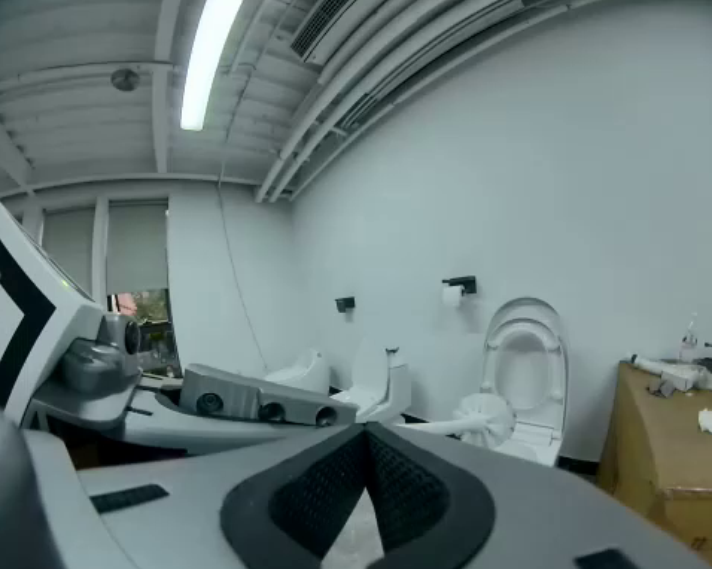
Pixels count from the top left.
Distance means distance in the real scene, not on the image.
Measured point to point, the spot at pixel (499,131) and the spot at pixel (294,426) are 153 centimeters apart.
The spot at pixel (264,315) has a depth from the camera of 266 centimeters.
Along the camera's viewing axis, the spot at pixel (294,426) is 10 centimeters out.
The spot at pixel (437,258) and the spot at pixel (279,294) sit about 208 centimeters from each other.
From the viewpoint of this photo, the spot at pixel (343,396) is 140 centimeters away.
The spot at pixel (437,258) appears at a camera distance of 139 centimeters.
